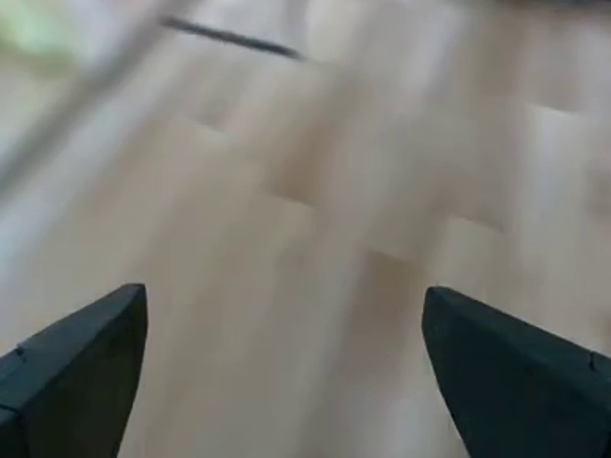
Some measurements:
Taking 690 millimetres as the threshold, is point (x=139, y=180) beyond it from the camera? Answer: nope
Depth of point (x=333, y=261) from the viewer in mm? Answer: around 329 millimetres
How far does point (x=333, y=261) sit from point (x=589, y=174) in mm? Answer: around 206 millimetres
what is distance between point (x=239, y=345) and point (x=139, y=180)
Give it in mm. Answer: around 147 millimetres
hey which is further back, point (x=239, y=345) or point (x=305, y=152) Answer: point (x=305, y=152)
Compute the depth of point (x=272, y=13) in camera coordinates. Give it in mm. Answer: around 504 millimetres
